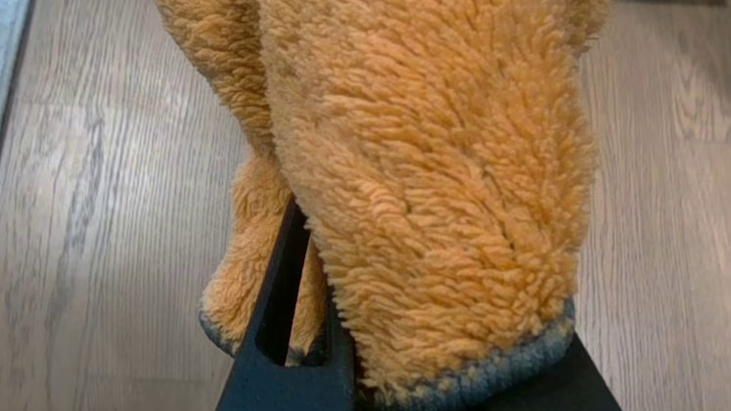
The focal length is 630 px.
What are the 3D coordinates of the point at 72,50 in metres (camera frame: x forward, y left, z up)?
(0.737, 0.353, 0.188)

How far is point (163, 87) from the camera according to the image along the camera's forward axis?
731mm

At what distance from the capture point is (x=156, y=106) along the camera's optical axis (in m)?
0.723

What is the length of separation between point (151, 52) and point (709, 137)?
0.674 meters

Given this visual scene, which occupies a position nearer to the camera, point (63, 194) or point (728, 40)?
point (63, 194)

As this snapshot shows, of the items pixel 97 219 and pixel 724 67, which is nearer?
pixel 97 219

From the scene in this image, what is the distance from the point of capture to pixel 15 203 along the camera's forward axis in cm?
68.3

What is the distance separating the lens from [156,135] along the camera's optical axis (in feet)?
2.344

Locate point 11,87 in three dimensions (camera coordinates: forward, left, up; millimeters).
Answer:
(719, 419, 140)

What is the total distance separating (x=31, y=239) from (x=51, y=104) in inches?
6.35

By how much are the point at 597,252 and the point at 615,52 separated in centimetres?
25.6

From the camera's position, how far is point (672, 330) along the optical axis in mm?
689

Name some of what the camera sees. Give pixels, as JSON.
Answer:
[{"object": "cloth", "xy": [415, 133]}]

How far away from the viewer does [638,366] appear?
67.6cm

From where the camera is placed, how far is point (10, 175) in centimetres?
69.1

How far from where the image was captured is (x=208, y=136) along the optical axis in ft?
2.352

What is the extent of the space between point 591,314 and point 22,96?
688 mm
